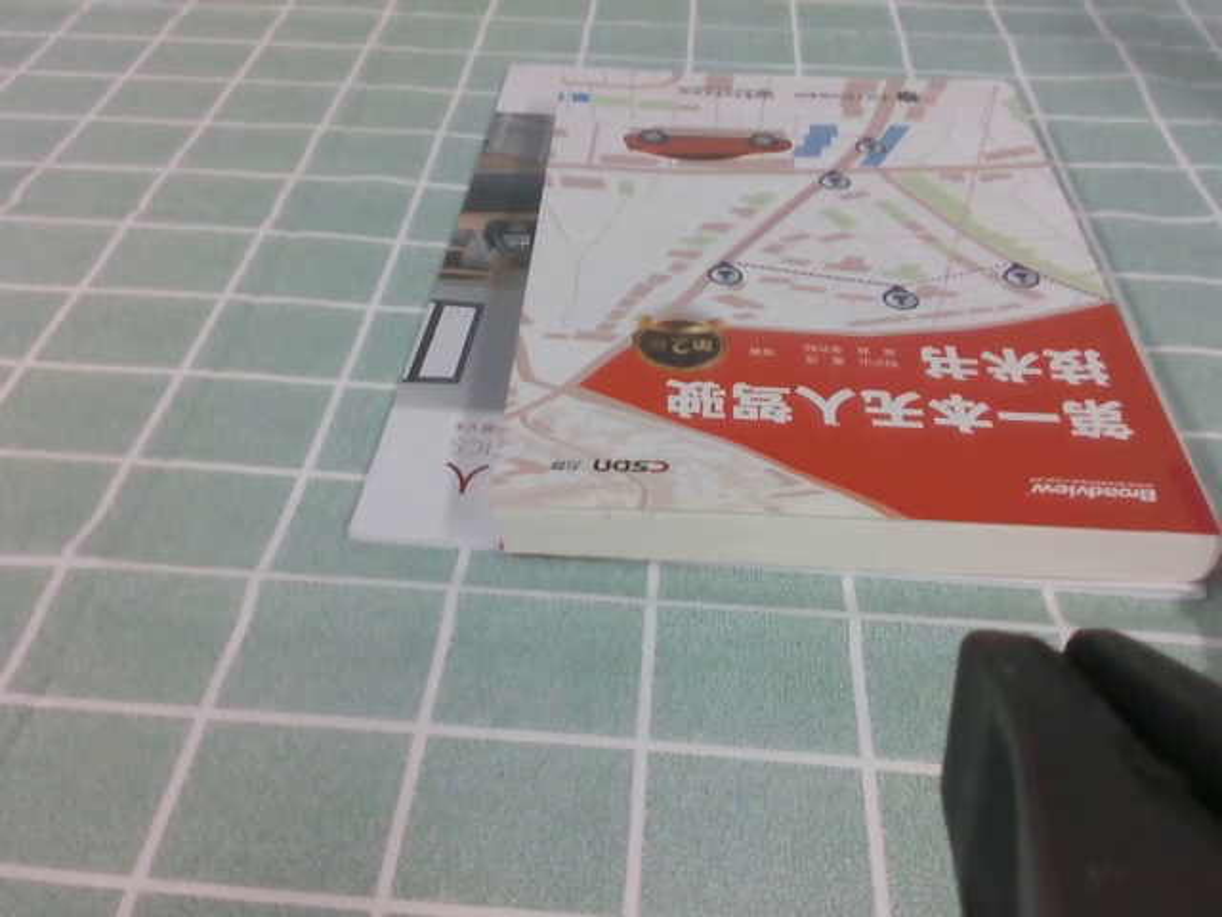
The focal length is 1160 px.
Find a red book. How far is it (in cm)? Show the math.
Pixel: (841, 363)
Edges: (525, 306), (1131, 337)
Span in pixels = sqrt((1131 - 525)^2 + (337 - 306)^2) = 607 px
Real span: about 18.1 cm
Distance from the camera = focal length * real span / span in pixels = 1160 * 18.1 / 607 = 34.6 cm
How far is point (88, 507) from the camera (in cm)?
33.2
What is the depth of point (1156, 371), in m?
0.35
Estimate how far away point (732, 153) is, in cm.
44.1
